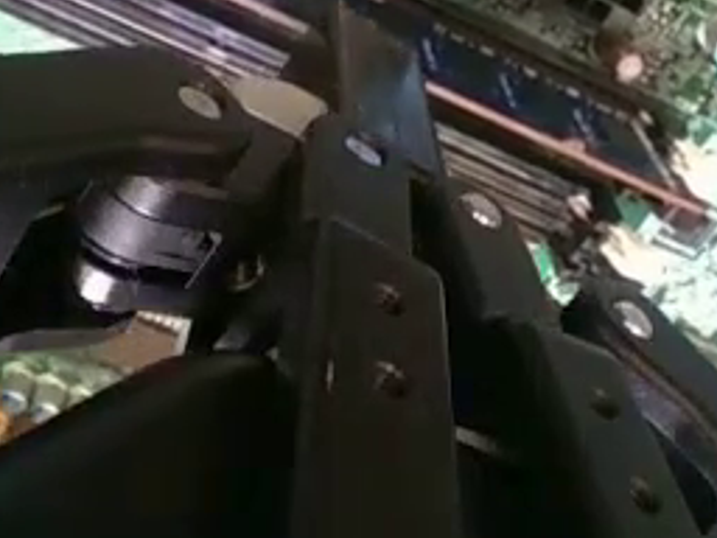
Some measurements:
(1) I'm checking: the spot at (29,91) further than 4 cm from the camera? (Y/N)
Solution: Y
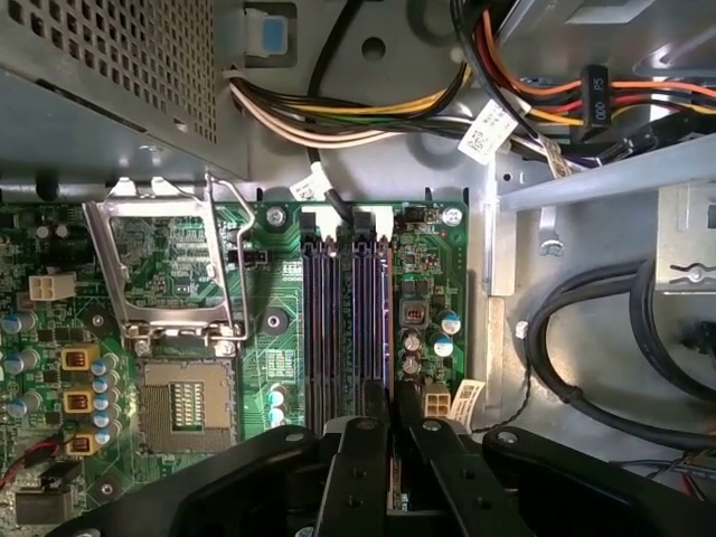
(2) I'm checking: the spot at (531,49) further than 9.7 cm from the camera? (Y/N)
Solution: Y
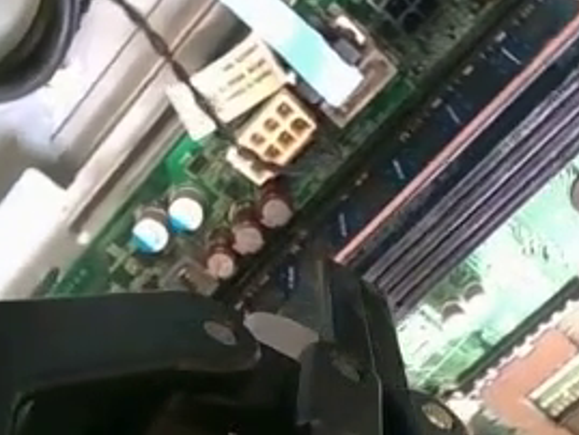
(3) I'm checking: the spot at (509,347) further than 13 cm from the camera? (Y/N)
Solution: Y
